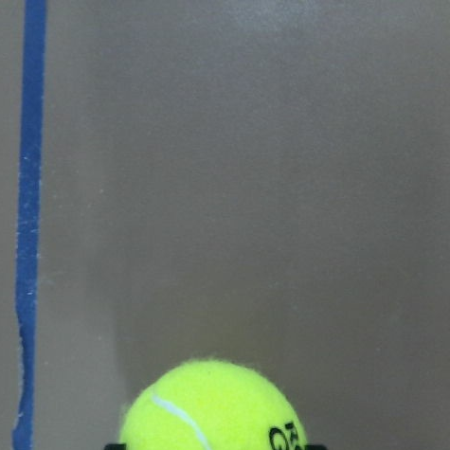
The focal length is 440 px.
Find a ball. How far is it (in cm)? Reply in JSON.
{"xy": [209, 406], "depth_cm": 14.1}
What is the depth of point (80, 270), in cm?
19.1
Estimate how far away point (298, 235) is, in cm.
18.0
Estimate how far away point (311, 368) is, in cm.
18.2
